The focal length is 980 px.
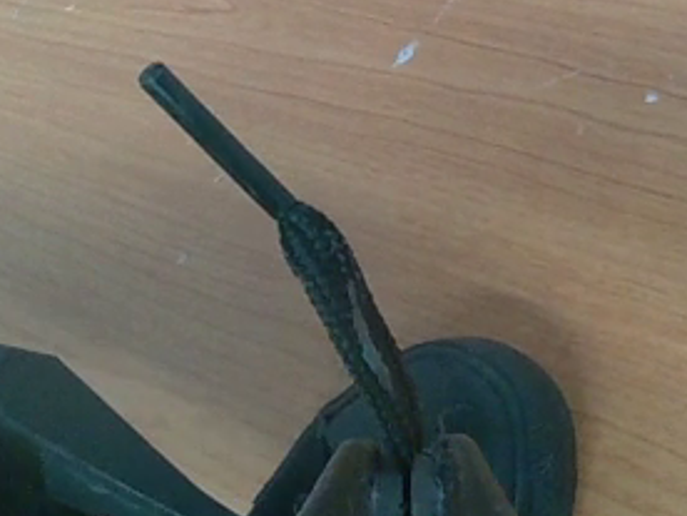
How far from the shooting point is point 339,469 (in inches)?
3.28

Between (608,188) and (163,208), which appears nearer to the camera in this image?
(608,188)

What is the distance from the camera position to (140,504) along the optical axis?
0.19 m

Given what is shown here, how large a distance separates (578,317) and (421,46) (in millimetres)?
129

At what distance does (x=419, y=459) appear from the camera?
89 mm

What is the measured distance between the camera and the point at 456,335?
1.074 ft

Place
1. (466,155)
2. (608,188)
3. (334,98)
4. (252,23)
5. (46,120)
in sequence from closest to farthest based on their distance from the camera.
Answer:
1. (608,188)
2. (466,155)
3. (334,98)
4. (252,23)
5. (46,120)

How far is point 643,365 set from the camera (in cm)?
29.3

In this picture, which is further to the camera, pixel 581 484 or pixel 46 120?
pixel 46 120

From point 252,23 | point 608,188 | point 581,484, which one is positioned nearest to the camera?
point 581,484

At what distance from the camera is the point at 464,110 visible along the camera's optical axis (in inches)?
14.02

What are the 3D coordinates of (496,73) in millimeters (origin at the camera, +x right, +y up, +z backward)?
(57, 68, -354)

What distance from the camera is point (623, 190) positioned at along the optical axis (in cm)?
31.5

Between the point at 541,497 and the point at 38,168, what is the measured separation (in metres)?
0.30

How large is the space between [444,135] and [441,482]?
282mm

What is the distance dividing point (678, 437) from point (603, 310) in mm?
44

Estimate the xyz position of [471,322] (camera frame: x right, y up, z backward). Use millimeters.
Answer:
(43, -21, -326)

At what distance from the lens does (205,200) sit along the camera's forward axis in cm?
40.1

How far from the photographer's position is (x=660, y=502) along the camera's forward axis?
0.915 ft

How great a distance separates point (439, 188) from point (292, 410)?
0.09m

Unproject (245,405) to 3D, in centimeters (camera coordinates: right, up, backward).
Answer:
(-3.5, -5.1, -35.9)

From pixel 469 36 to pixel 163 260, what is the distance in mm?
152

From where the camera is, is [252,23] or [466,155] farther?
[252,23]
